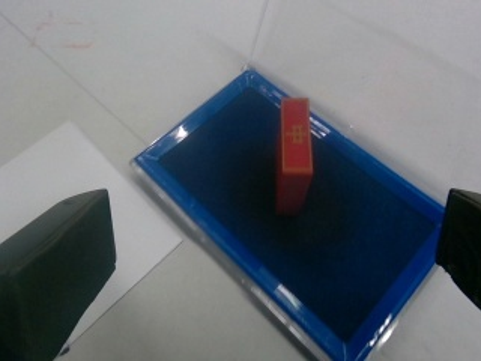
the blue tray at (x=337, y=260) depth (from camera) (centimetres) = 13.8
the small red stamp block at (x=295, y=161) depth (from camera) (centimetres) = 11.3
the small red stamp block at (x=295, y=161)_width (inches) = 0.5
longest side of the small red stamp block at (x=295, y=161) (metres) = 0.049
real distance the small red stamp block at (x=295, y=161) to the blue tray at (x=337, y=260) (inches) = 2.1
